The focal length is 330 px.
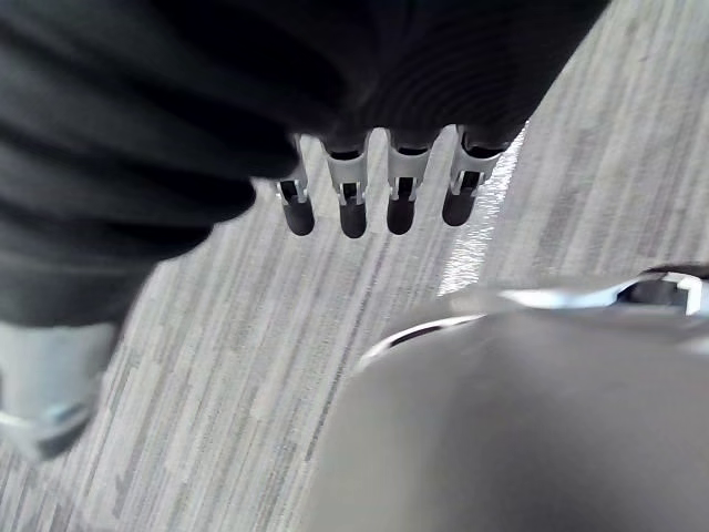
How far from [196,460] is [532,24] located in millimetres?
917

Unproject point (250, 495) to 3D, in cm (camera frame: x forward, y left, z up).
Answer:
(70.3, 19.9, -45.6)

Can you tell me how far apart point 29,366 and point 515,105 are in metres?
0.151

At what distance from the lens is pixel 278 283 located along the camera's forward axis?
73.2 cm

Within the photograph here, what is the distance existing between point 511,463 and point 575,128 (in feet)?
2.084

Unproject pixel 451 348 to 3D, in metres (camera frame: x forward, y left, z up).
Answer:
(0.142, -0.045, -0.030)

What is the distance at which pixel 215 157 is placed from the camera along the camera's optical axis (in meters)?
0.060

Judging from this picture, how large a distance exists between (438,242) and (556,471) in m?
0.555

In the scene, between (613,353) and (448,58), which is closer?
(448,58)

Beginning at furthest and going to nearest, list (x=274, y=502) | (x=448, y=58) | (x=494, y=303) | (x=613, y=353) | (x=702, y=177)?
(x=274, y=502)
(x=702, y=177)
(x=494, y=303)
(x=613, y=353)
(x=448, y=58)

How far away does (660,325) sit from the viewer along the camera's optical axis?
13.2 cm

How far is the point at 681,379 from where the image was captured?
0.099 m

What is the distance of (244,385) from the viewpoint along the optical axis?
2.423 feet

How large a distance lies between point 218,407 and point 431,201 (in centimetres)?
63.7

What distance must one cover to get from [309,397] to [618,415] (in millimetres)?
641

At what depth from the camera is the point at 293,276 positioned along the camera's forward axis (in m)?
0.720

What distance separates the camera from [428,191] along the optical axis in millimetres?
627

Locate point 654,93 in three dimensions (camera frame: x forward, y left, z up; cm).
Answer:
(50.6, -47.6, 28.6)

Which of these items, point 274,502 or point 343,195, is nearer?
point 343,195

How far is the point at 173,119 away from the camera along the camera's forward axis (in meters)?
0.053

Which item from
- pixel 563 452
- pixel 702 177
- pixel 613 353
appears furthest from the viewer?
pixel 702 177

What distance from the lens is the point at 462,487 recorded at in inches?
3.44

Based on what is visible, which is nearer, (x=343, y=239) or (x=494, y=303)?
(x=494, y=303)
